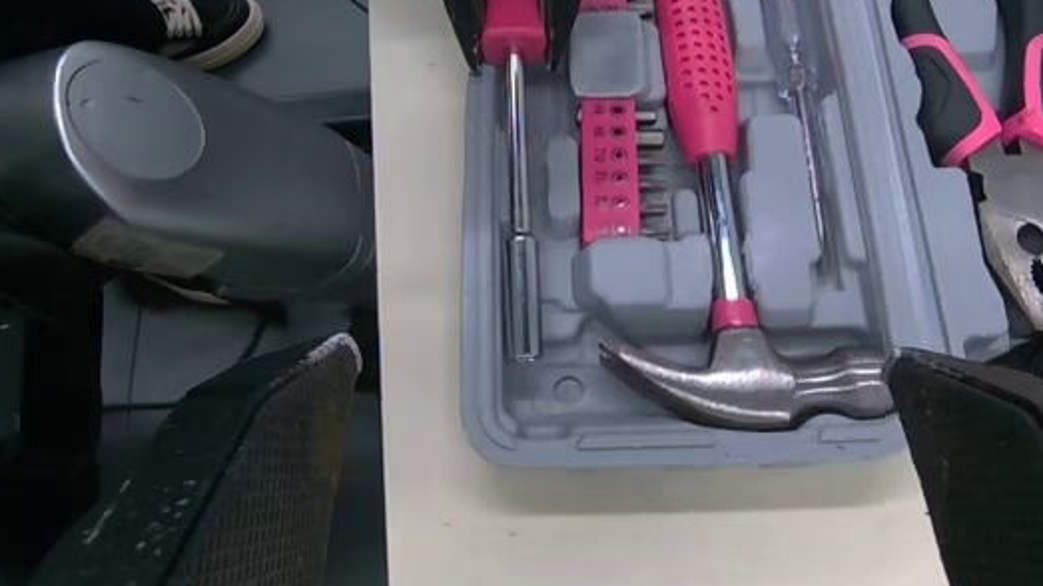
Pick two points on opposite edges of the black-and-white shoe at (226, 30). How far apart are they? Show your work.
True span ≈ 12.1 cm
Opposite edges: (166, 30), (262, 30)
Span in the image = 262 - 166 = 96 px
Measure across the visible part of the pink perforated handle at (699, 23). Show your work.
True span ≈ 2.0 cm
Opposite edges: (660, 29), (725, 20)
Span in the image = √((725 - 660)² + (29 - 20)²) = 66 px
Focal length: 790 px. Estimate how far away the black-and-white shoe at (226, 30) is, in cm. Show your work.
Depth = focal length · true span / span in the image = 790 · 12.1 / 96 = 99.6 cm
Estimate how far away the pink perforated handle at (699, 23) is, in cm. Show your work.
Depth = focal length · true span / span in the image = 790 · 2.0 / 66 = 23.9 cm
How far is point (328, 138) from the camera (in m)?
0.398
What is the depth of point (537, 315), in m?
0.214
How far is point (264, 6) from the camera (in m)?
1.120
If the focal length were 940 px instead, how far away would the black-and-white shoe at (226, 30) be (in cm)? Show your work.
Depth = focal length · true span / span in the image = 940 · 12.1 / 96 = 118.5 cm
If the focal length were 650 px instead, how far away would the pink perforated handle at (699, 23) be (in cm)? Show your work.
Depth = focal length · true span / span in the image = 650 · 2.0 / 66 = 19.7 cm
